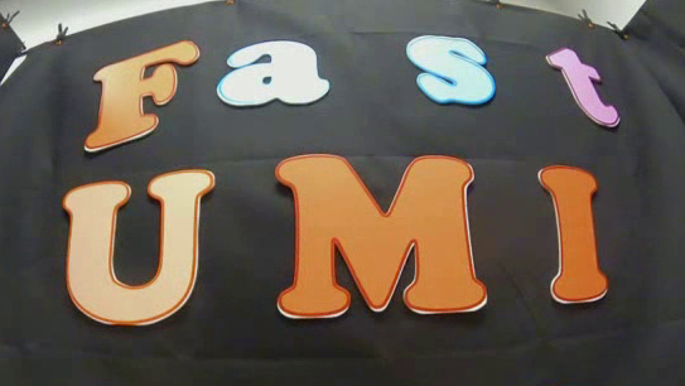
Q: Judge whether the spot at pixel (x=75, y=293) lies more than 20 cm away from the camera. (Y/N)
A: Y.
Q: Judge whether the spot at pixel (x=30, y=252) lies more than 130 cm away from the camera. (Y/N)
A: N.
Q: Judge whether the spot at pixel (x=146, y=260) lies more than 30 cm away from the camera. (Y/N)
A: Y.
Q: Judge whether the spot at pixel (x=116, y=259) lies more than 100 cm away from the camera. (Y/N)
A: N.
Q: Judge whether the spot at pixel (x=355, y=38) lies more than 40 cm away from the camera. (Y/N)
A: Y.
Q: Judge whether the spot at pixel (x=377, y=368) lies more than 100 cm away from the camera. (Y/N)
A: N.
